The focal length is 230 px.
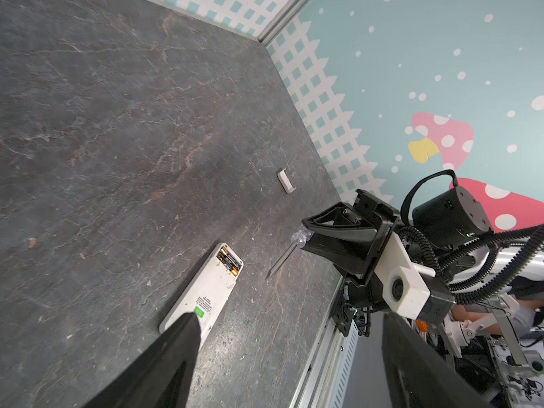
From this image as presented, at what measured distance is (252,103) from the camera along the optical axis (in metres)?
0.588

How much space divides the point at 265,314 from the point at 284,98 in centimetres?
60.7

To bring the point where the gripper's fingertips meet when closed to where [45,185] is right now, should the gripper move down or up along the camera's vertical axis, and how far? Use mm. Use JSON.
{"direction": "up", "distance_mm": 66}

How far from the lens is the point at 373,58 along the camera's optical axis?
0.656 m

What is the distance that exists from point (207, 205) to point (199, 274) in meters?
0.111

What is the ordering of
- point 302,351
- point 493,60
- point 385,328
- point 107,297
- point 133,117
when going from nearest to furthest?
point 385,328 → point 107,297 → point 133,117 → point 302,351 → point 493,60

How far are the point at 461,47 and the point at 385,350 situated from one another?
2.545 ft

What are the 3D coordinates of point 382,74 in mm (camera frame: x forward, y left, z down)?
(658, -337, -367)

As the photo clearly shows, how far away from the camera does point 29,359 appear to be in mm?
212

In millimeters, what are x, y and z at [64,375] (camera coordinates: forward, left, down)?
(222, 183, 142)

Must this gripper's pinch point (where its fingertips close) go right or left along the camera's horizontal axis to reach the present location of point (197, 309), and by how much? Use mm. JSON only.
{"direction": "left", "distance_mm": 101}

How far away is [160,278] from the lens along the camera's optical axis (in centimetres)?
30.2

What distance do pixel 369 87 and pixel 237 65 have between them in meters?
0.406

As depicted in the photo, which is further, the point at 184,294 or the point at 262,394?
the point at 262,394

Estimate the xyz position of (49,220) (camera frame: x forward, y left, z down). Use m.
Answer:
(0.248, 0.222, 0.015)

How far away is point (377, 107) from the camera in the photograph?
0.694m

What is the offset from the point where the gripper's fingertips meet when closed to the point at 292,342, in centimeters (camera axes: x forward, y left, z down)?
(32.9, -3.3, 18.9)

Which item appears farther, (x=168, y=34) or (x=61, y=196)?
(x=168, y=34)

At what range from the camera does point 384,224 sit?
0.791 ft

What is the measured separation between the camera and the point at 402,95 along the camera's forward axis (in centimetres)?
64.9

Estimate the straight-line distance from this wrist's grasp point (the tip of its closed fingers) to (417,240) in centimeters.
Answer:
21.3

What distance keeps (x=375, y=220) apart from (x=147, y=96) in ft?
1.248

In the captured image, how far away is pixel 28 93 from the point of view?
268 millimetres

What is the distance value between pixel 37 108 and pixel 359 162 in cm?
76.4

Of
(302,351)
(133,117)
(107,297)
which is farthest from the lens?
(302,351)

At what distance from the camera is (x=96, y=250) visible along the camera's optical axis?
26.6 centimetres
